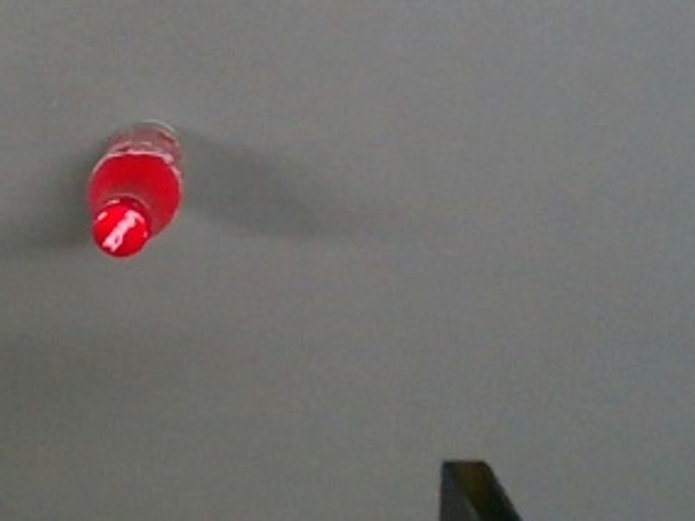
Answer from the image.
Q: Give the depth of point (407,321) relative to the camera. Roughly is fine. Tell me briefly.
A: I'd say 676 millimetres.
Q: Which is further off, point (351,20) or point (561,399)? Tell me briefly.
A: Point (561,399).
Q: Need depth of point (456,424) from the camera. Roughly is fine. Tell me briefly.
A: Around 704 millimetres.
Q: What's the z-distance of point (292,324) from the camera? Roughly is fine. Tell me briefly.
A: Roughly 664 millimetres from the viewpoint.
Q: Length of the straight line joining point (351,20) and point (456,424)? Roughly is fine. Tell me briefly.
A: Straight line: 296 millimetres.
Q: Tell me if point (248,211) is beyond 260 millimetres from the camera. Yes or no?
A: yes
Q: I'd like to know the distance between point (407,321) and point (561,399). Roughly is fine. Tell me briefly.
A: About 127 millimetres.
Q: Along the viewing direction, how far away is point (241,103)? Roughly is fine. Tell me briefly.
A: I'd say 614 millimetres.
